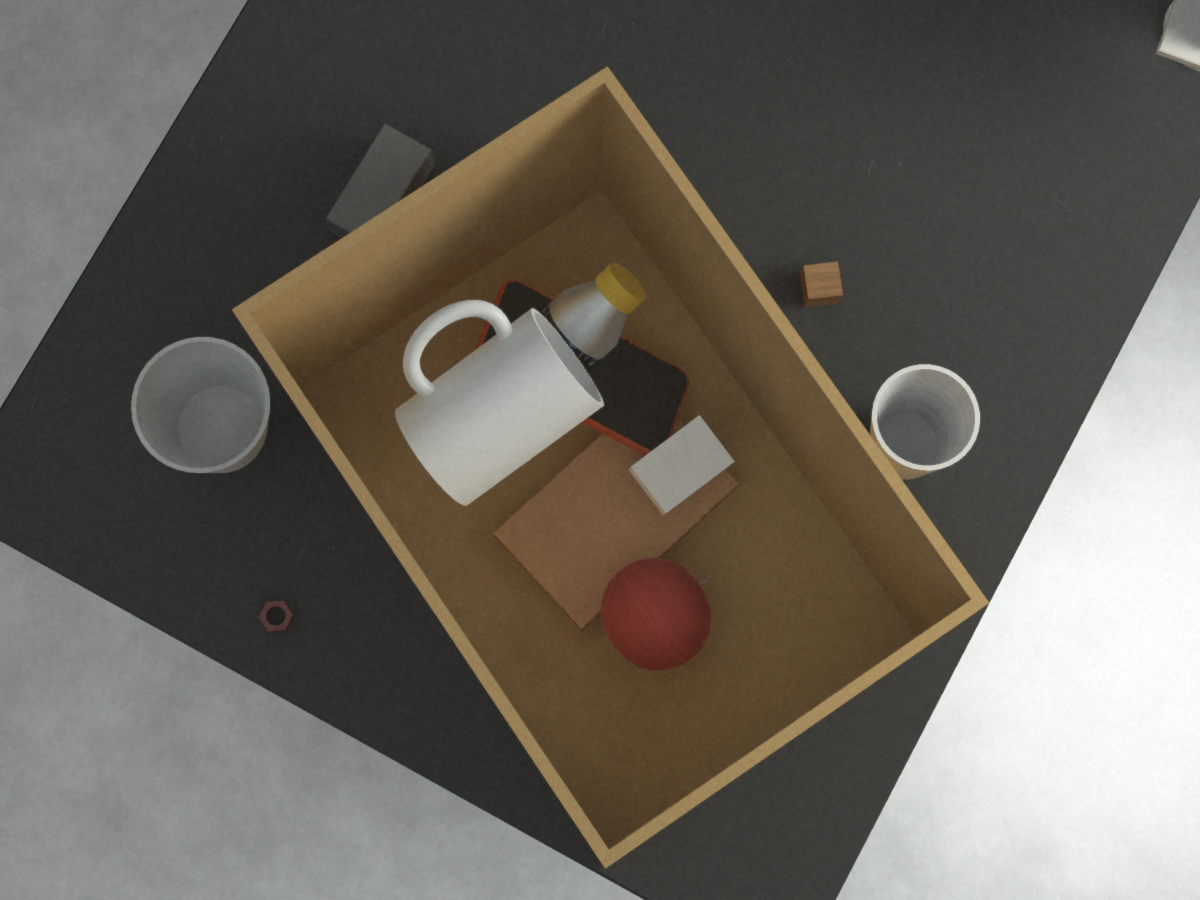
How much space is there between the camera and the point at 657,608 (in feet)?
4.571

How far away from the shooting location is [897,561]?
1.378 m

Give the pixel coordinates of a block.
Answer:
(821, 284)

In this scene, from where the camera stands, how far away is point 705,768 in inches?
57.25

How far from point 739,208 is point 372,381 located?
0.275 meters

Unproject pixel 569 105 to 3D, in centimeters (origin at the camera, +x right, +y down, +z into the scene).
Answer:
(-1.8, -20.1, 130.6)

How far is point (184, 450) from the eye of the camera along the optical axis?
1.485 metres

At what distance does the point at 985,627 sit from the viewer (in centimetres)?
220.3

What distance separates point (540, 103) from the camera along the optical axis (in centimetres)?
153.5

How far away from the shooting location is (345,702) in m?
1.464

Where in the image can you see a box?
(380, 180)

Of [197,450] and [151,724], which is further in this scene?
[151,724]

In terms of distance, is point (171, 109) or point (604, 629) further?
point (171, 109)

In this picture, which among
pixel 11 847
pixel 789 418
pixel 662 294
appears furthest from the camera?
pixel 11 847

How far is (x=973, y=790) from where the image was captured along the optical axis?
2.175 metres

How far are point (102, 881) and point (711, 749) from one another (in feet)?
3.010

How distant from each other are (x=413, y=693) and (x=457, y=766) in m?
0.056

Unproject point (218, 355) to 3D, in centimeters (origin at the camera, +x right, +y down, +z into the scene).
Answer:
(-24.5, -6.1, 144.4)

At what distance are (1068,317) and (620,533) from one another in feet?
1.110
